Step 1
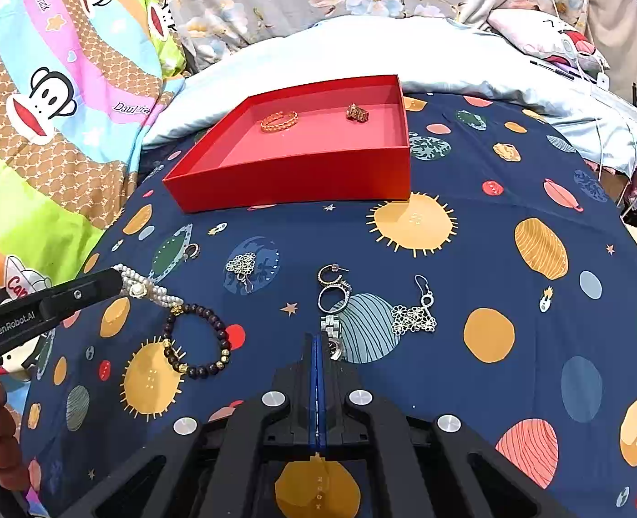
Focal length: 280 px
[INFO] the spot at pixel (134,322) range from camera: 8.3 inches
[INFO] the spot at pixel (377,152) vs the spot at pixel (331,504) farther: The spot at pixel (377,152)
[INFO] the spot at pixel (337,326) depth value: 6.7 inches
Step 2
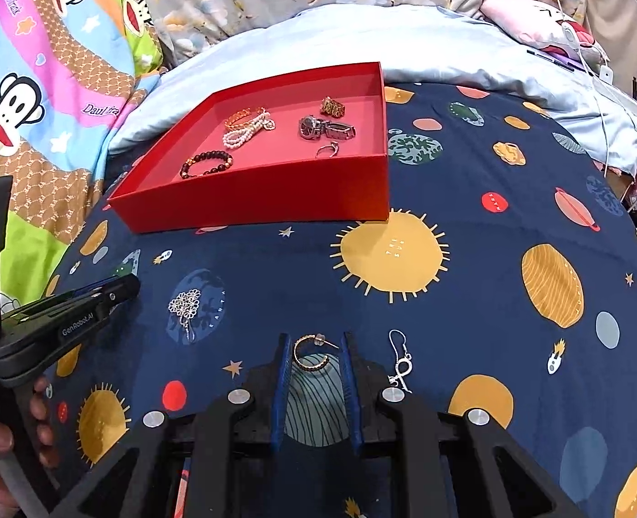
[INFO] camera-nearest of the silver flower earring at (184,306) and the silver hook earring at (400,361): The silver hook earring
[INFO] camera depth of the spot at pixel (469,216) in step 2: 6.6 inches
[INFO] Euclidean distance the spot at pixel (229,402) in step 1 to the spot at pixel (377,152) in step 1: 7.8 inches
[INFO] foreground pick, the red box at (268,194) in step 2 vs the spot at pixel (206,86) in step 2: The red box at (268,194) in step 2
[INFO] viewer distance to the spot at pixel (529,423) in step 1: 4.0 inches
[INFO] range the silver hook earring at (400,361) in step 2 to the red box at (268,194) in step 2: 4.9 inches
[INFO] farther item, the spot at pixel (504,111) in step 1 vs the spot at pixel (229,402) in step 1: The spot at pixel (504,111) in step 1
